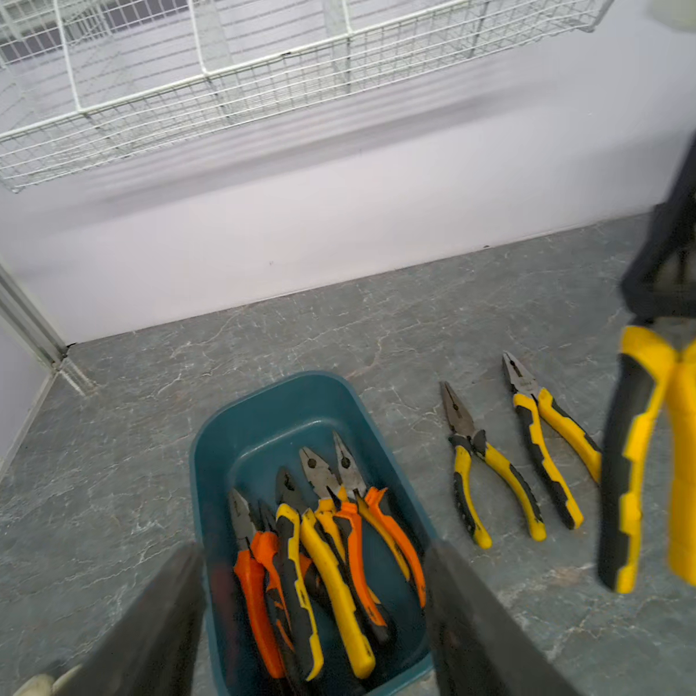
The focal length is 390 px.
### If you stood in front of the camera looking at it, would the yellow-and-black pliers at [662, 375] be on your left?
yes

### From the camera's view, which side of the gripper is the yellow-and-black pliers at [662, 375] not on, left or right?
left

